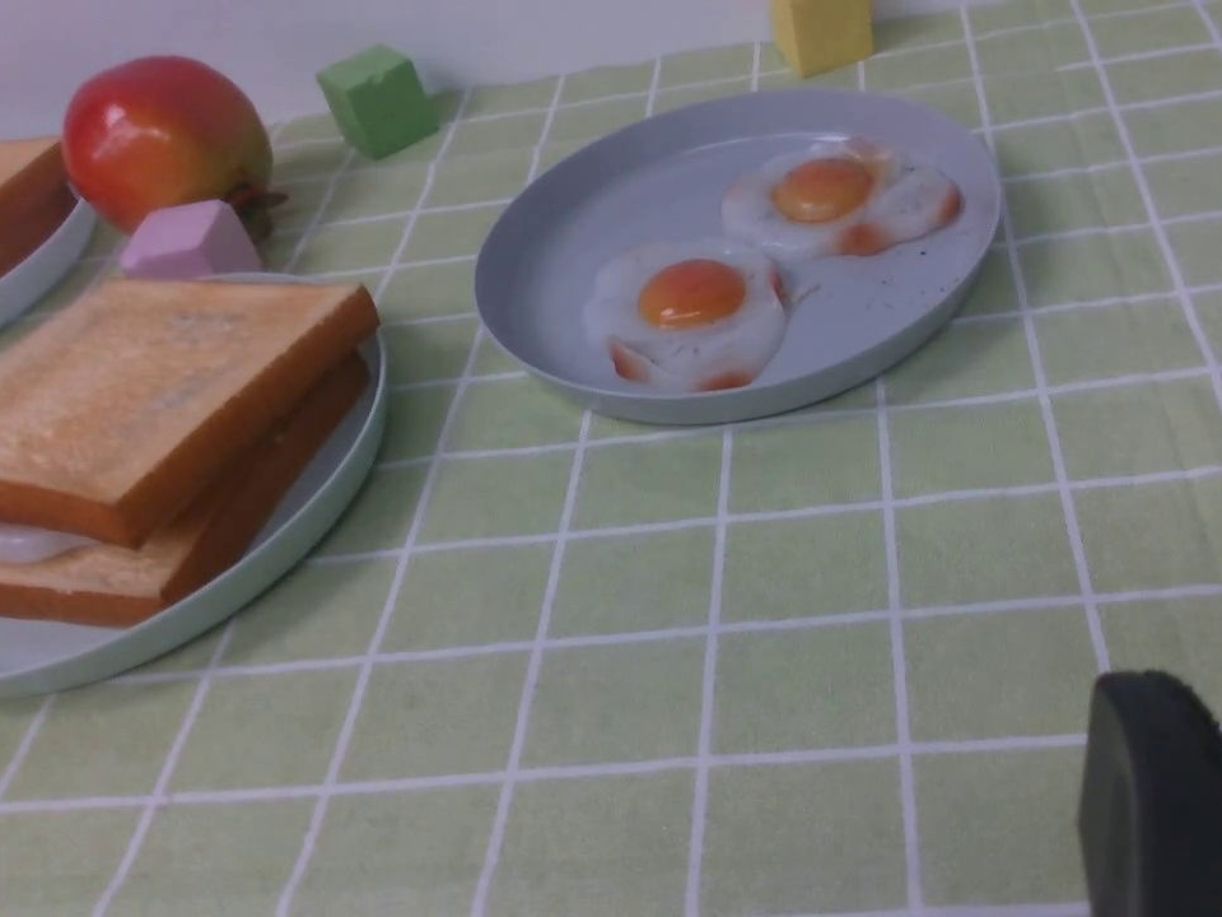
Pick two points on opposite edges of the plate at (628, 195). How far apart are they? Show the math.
Physical size ≈ 18.3 cm
Opposite edges: (478, 306), (1000, 210)
Size in pixels = √((1000 - 478)² + (306 - 210)²) = 531 px
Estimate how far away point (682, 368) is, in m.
0.373
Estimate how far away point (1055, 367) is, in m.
0.349
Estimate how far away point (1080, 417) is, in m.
0.332
